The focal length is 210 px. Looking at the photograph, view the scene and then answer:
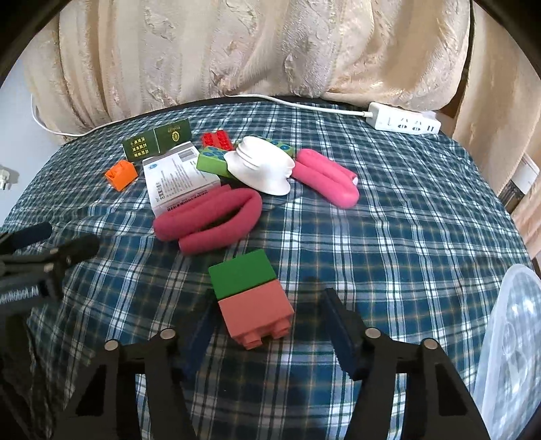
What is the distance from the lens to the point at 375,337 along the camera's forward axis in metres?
0.069

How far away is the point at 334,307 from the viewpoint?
0.310ft

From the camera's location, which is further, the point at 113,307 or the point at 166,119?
the point at 166,119

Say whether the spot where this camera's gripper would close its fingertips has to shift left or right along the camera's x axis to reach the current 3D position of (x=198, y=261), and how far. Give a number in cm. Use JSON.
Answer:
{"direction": "left", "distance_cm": 5.3}

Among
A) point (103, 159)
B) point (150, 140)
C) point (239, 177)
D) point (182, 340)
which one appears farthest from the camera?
point (103, 159)

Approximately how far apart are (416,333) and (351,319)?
0.230 feet

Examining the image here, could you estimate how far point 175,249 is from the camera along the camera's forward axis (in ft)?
0.480

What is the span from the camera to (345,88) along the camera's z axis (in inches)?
11.98

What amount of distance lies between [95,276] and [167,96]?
1.441 ft

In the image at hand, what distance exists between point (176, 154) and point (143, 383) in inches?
8.37

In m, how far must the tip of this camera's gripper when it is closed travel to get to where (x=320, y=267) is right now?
0.037

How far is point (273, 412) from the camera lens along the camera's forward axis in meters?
0.083

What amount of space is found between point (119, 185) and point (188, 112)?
23.5 centimetres

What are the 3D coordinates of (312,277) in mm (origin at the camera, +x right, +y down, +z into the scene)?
(27, 26, 133)

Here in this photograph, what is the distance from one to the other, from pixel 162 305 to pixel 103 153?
34.9cm

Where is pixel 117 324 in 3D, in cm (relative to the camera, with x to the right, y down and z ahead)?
(-10.9, 6.1, 10.9)

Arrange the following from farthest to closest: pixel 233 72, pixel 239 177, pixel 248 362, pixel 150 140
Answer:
pixel 233 72, pixel 150 140, pixel 239 177, pixel 248 362

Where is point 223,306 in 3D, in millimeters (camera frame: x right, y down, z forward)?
(-23, 32, 93)

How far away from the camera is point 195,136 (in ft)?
0.857

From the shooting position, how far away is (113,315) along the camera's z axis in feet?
0.367

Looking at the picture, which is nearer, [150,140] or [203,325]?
[203,325]

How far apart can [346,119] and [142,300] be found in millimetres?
378

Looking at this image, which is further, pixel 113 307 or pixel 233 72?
pixel 233 72

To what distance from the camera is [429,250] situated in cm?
14.2

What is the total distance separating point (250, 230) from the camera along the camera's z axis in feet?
0.495

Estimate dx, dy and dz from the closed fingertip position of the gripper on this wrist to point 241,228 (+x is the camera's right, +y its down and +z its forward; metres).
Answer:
(-0.022, -0.044, 0.015)

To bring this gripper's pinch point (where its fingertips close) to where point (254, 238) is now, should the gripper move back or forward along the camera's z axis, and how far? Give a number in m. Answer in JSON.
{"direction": "forward", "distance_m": 0.023}
